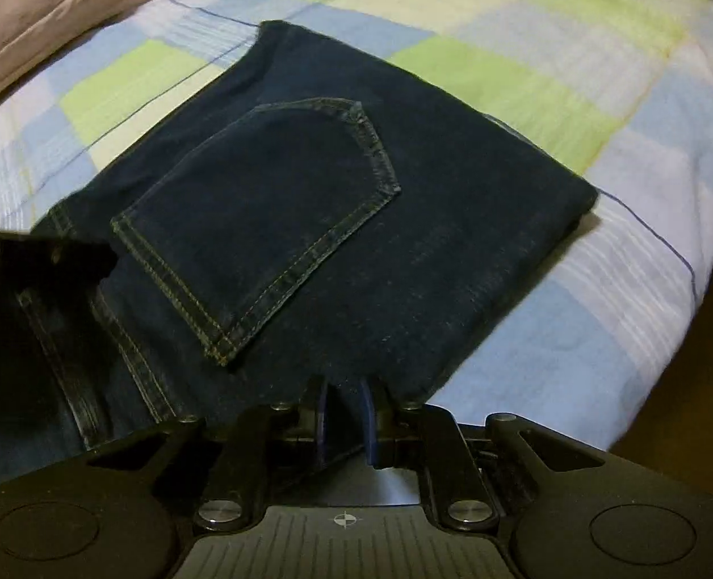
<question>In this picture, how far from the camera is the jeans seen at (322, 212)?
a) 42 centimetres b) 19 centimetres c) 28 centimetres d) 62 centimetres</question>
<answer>b</answer>
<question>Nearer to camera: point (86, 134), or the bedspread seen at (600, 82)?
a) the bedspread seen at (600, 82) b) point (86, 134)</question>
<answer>a</answer>
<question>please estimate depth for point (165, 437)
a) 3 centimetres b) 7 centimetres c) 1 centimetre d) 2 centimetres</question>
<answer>b</answer>
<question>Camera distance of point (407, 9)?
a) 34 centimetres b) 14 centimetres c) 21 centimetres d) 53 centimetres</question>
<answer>a</answer>
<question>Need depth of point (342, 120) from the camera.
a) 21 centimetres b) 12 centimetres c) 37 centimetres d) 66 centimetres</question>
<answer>a</answer>
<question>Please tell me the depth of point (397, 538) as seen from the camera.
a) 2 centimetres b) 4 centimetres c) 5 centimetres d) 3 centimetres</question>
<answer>c</answer>
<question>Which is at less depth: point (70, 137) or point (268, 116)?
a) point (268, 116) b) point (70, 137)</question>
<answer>a</answer>
